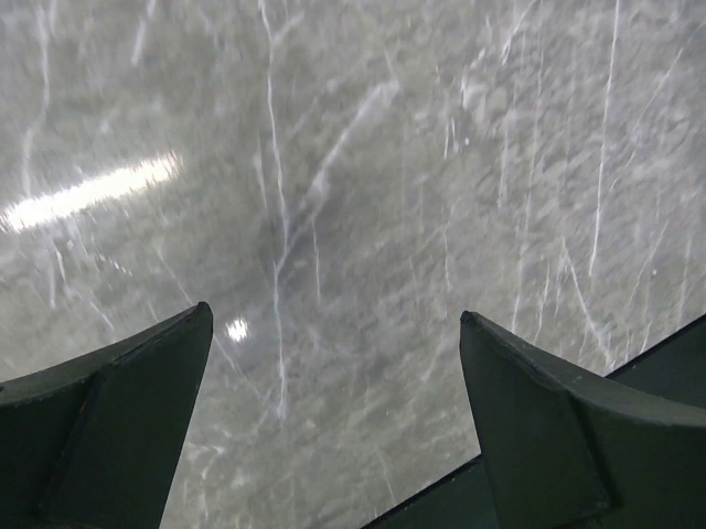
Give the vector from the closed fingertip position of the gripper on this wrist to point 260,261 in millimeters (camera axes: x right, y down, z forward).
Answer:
(-55, -21, 140)

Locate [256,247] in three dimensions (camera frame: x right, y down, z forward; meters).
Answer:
(-0.063, -0.013, 0.287)

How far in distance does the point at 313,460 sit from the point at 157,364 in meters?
0.244

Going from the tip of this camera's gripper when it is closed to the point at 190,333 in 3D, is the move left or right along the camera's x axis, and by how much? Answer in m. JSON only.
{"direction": "left", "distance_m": 0.042}

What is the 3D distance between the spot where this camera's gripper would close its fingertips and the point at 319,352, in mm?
168

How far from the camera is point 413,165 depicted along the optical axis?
31.7 cm

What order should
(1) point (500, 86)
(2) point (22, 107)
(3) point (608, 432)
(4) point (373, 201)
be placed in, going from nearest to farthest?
(3) point (608, 432) → (2) point (22, 107) → (4) point (373, 201) → (1) point (500, 86)

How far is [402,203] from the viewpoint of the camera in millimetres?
318

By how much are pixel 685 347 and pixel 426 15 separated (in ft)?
1.369

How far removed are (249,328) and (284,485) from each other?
0.402 feet

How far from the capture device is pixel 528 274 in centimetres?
36.5

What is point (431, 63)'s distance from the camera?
312 millimetres

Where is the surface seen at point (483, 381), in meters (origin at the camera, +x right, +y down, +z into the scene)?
(0.038, 0.033, 0.123)

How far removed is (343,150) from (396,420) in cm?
21.0

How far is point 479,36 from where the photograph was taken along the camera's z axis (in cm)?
32.1

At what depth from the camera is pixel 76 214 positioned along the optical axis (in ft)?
0.819

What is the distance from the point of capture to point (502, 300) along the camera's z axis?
0.359 m

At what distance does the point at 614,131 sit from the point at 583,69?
0.063 metres

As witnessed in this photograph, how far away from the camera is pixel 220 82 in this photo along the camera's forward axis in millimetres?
266

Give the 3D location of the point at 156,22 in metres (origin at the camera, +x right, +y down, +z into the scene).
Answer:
(-0.115, -0.144, 0.250)

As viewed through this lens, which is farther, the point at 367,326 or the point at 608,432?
the point at 367,326

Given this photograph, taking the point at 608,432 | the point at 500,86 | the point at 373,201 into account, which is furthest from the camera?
the point at 500,86

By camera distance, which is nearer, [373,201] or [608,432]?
[608,432]

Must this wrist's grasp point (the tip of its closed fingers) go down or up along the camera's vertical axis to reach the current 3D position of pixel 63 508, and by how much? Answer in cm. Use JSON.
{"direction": "down", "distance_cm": 2.6}

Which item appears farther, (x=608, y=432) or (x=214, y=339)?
(x=214, y=339)

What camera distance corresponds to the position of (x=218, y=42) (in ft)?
0.863

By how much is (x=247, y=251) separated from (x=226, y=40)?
5.20 inches
